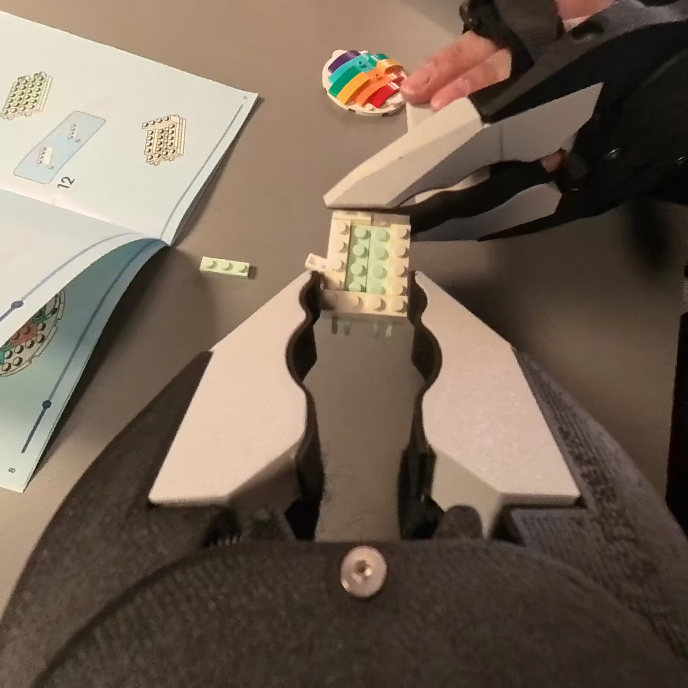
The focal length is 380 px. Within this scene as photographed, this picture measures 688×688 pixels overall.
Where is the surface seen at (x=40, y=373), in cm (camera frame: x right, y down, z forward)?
(-12.5, 1.0, 16.9)

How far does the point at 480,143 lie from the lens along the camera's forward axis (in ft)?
0.41

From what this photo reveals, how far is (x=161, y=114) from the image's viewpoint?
22.9 centimetres

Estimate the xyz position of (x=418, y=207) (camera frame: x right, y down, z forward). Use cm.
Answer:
(3.4, -6.2, 16.1)

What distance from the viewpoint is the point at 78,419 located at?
174 millimetres

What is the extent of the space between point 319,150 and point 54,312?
169mm

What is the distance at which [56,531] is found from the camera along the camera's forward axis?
0.06 metres

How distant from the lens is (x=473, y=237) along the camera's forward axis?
0.17 metres

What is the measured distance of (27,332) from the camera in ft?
0.56

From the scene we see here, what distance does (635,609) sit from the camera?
0.05 meters

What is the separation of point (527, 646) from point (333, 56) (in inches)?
12.69

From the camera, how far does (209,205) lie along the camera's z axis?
0.703 ft

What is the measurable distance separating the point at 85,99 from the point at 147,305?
0.474 feet

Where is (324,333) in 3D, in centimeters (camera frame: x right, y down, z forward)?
(-0.9, -0.8, 19.7)

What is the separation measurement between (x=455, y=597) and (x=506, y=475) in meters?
0.02

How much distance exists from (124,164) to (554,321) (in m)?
0.26

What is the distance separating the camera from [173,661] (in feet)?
0.15

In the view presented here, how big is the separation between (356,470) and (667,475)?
0.16 m
